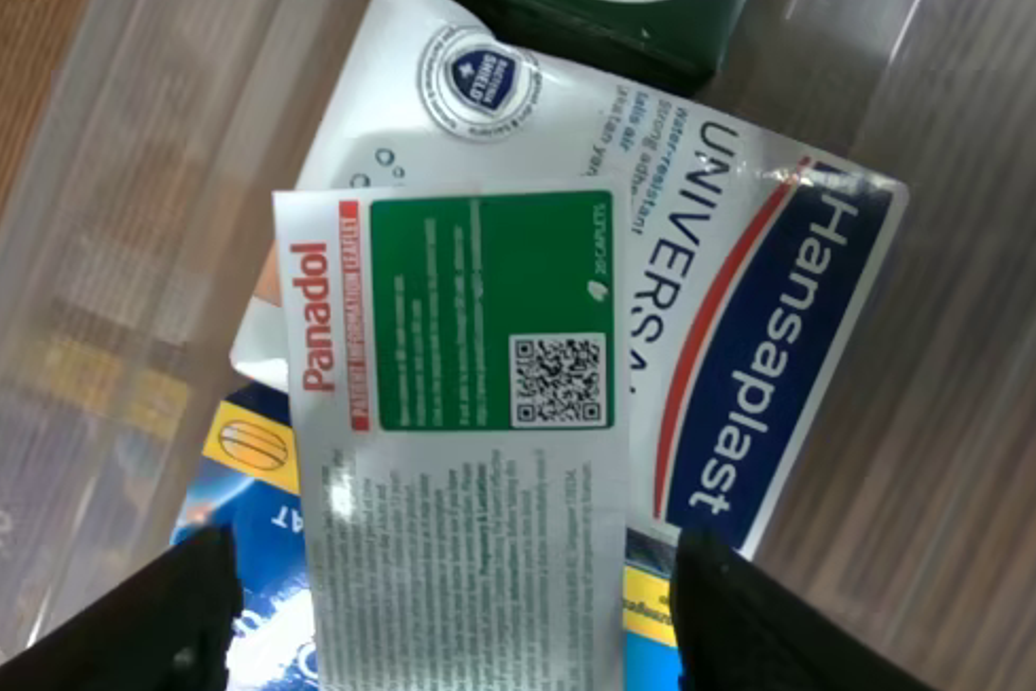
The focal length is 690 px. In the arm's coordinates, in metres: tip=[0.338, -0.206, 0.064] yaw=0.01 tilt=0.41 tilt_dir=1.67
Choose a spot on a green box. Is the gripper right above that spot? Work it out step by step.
Green box: pixel (619, 1)
Going straight down, the gripper lands at: (467, 440)
Gap right in the picture ~ 0.029 m
Gap up in the picture ~ 0.094 m
Picture right, in the arm's axes = (cos(yaw), sin(yaw)) = (cos(0.01), sin(0.01)) = (1.000, 0.010)
Picture up, in the arm's axes = (-sin(yaw), cos(yaw)) = (-0.010, 1.000)
Move = gap right * picture right + gap up * picture up = 0.029 * (1.000, 0.010) + 0.094 * (-0.010, 1.000) = (0.028, 0.094) m
Goal = tip + move = (0.338, -0.206) + (0.028, 0.094) = (0.366, -0.112) m
Length of the move = sqrt(0.028**2 + 0.094**2) = 0.098 m
Lined up (within 0.02 m)? 0.098 >= 0.02, so no
